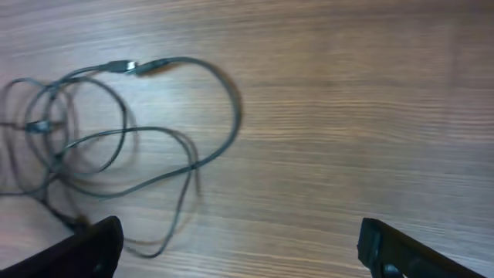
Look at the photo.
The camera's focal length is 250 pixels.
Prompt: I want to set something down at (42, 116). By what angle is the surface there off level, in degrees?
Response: 1°

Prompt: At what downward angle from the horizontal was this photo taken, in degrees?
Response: 77°

